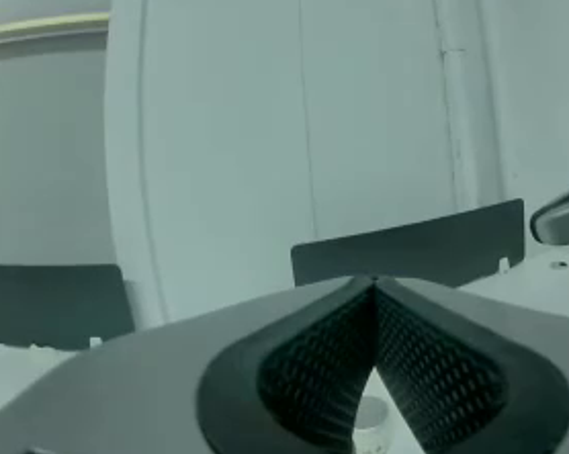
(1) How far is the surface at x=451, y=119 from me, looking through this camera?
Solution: 91.6 cm
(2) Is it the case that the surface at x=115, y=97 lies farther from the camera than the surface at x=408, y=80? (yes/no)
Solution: no
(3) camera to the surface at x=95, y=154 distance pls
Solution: 100.0 cm
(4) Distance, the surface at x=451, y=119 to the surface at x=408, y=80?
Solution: 21.0 cm
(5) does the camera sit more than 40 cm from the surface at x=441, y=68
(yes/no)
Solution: yes
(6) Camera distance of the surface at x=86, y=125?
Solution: 97.7 cm
